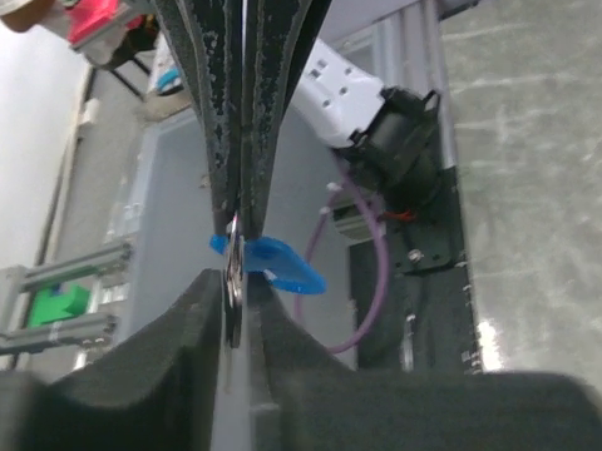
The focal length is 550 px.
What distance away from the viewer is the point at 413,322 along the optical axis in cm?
54.4

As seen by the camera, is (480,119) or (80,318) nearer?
(480,119)

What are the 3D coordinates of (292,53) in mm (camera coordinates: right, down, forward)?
(-2, -34, 107)

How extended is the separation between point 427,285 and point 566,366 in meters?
0.141

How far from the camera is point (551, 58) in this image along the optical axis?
23.74 inches

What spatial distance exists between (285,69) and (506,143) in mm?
529

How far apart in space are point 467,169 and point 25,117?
2.581 metres

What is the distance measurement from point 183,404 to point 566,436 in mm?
62

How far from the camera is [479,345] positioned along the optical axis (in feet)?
1.660

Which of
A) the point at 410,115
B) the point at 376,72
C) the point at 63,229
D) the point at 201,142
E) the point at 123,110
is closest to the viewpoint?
the point at 410,115

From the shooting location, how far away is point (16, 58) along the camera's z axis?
8.648 feet

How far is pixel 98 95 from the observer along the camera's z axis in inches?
115.33

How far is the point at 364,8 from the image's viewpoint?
761 mm

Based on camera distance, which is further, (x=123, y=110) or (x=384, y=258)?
(x=123, y=110)

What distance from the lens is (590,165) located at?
1.731 feet

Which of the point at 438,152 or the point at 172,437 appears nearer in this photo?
the point at 172,437

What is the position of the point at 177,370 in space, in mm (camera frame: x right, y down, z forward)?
(-18, 21, 80)

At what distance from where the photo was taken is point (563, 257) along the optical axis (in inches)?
19.78

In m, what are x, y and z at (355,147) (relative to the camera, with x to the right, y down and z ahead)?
(0.047, -0.070, 0.488)

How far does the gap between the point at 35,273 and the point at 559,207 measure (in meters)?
0.829

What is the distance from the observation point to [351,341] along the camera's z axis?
1.812ft

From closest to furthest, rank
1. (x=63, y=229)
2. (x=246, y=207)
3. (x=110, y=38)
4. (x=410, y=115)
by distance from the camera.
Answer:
1. (x=246, y=207)
2. (x=410, y=115)
3. (x=110, y=38)
4. (x=63, y=229)

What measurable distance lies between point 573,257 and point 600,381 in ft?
0.352
